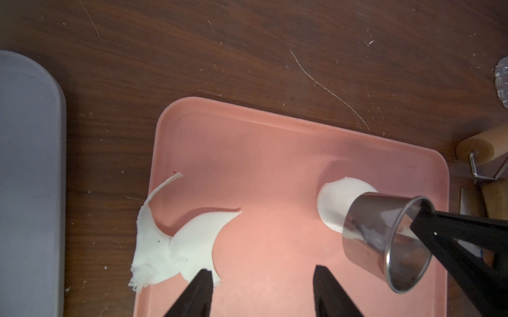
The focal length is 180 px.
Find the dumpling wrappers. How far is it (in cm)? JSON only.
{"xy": [338, 203], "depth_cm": 18.7}
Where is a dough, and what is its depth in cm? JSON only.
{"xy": [176, 247], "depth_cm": 16.2}
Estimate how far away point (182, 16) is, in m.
0.184
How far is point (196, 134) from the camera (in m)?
0.181
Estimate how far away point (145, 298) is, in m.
0.162
